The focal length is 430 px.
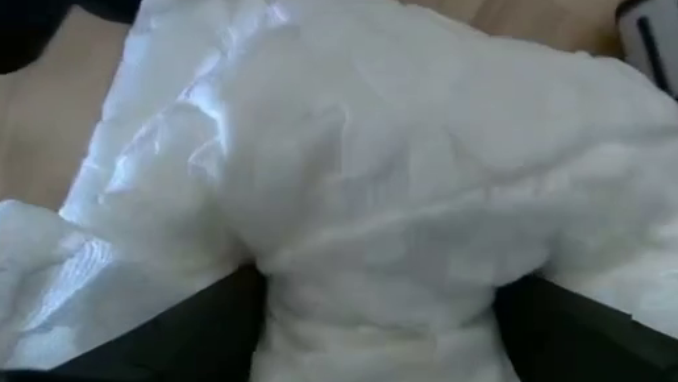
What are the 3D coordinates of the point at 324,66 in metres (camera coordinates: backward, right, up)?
(-0.083, -0.003, 0.024)

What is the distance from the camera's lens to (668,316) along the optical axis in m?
0.078

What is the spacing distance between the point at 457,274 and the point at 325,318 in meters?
0.027

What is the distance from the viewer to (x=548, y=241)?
84 millimetres

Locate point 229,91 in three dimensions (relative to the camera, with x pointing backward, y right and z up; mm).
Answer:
(-83, -21, 19)

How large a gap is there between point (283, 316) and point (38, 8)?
14.3cm

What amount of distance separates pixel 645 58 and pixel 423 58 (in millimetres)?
76

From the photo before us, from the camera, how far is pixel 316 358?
8.1 centimetres

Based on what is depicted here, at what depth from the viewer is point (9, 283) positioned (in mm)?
87

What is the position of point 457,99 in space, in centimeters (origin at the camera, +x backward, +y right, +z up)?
(-8.1, 2.2, 1.7)

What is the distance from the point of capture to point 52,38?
6.16 inches

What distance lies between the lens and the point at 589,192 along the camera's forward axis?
0.081m

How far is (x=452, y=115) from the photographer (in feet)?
0.260

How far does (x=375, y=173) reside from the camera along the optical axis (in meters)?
0.077

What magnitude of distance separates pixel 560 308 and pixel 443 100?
4.5cm

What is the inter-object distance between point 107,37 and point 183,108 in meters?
0.088

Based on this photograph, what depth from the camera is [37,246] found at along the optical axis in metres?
0.088
